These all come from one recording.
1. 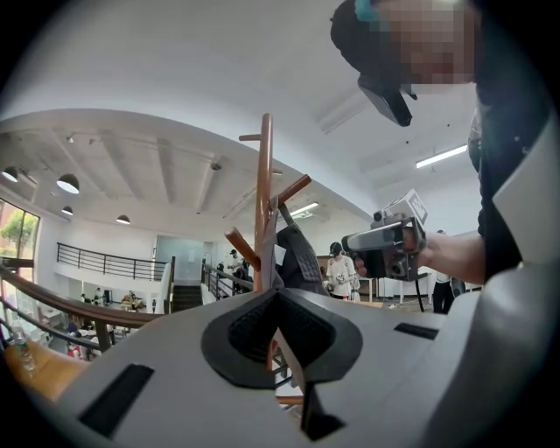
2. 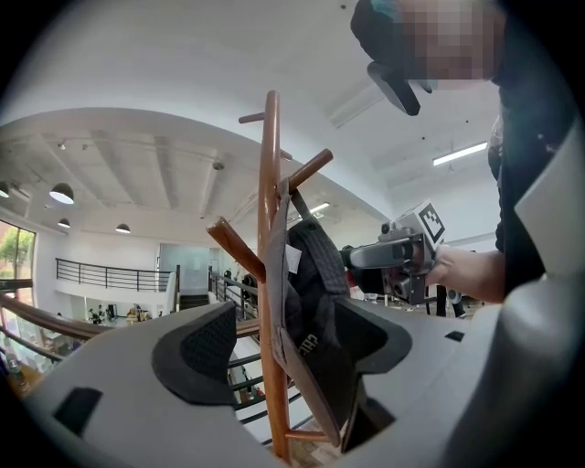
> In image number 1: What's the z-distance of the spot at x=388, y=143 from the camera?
6.8 feet
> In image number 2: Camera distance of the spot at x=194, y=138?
2.3 feet
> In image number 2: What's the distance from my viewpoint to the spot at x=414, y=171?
8.7 feet
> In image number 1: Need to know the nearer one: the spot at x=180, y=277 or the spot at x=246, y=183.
the spot at x=246, y=183
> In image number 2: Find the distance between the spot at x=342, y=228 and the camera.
15.4 feet
